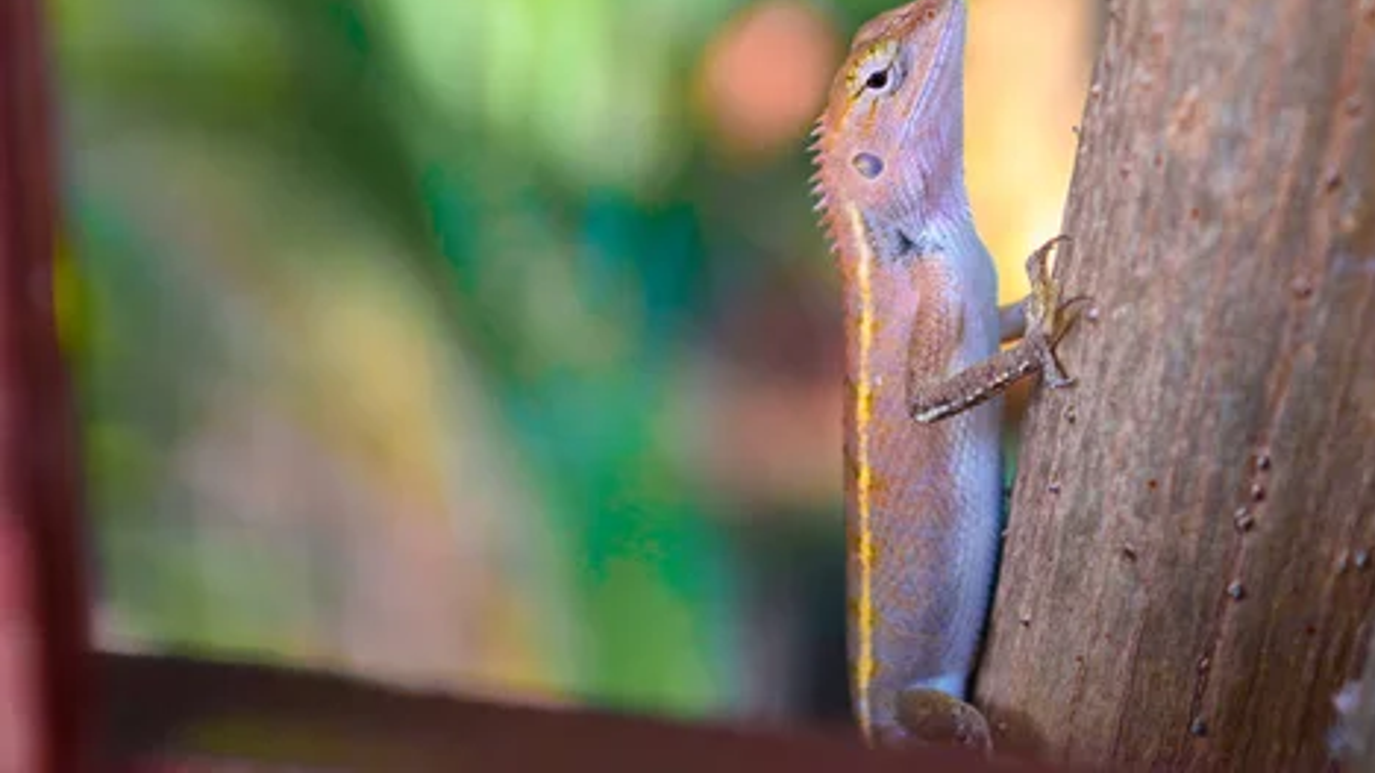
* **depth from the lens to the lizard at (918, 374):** 6 inches
